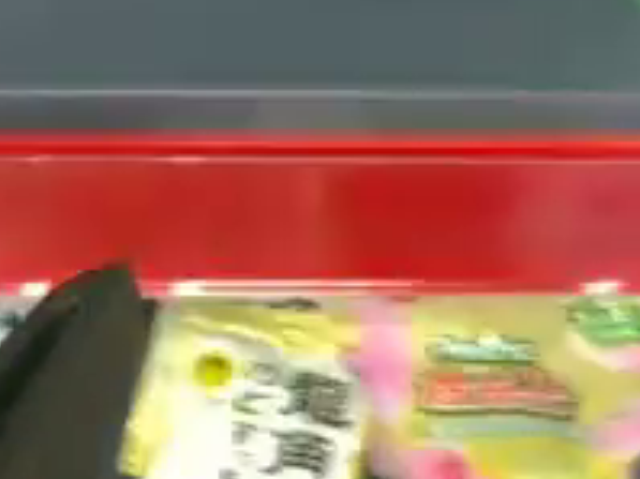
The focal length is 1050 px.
Compute the depth of pixel (53, 364) in camera coordinates. No need to be exact.
Answer: around 104 millimetres
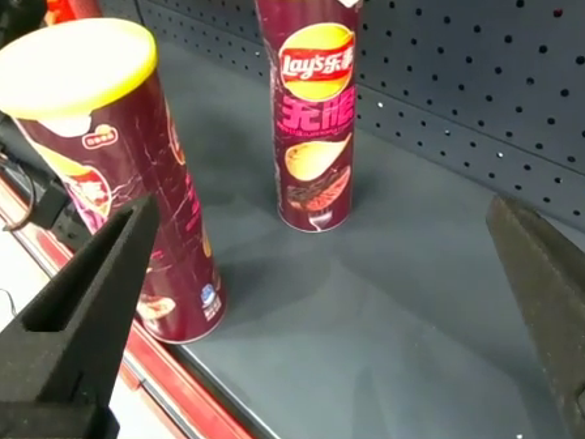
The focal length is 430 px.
Compute the depth of pixel (505, 28) in camera coordinates. No need to be exact.
Answer: around 311 millimetres
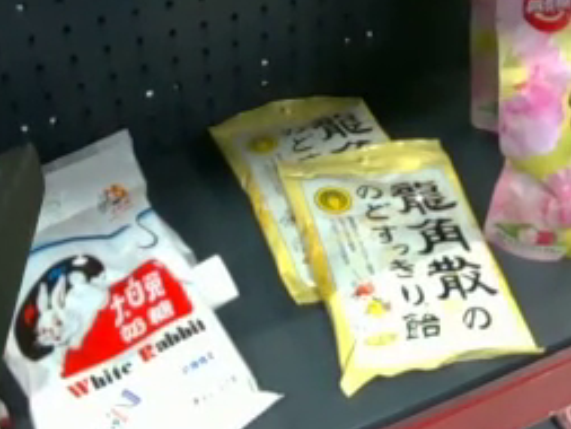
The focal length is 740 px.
Compute the depth of pixel (418, 156) in camera coordinates. No need to be exact.
Answer: around 568 millimetres
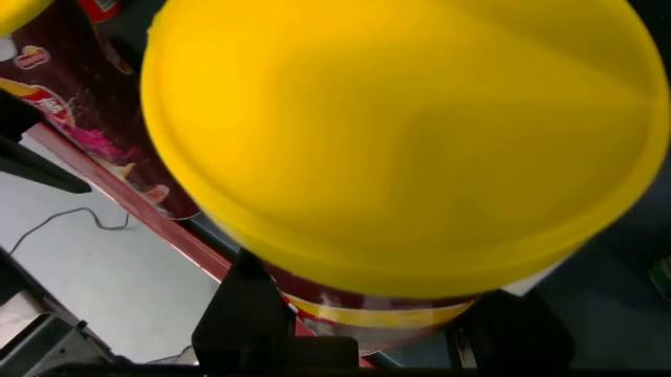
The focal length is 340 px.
Compute the depth of pixel (83, 314) in camera coordinates. No need to be exact.
Answer: around 1251 millimetres
